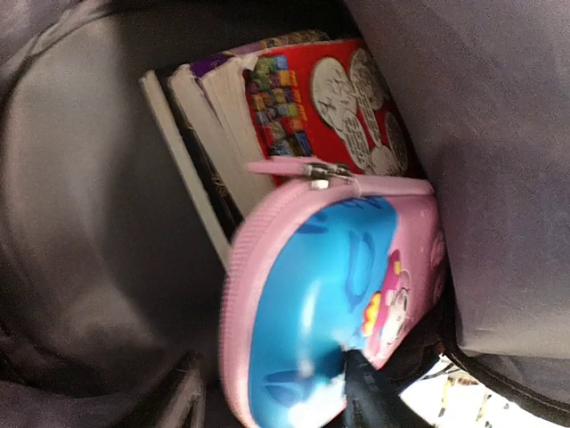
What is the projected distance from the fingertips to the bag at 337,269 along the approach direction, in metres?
0.006 m from the fingertips.
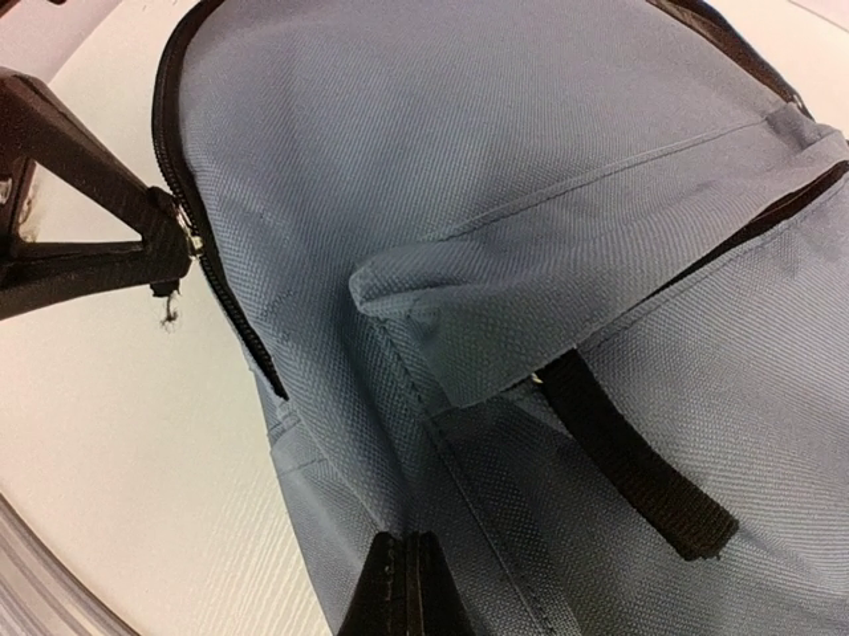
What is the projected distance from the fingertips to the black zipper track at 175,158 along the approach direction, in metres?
0.078 m from the fingertips.
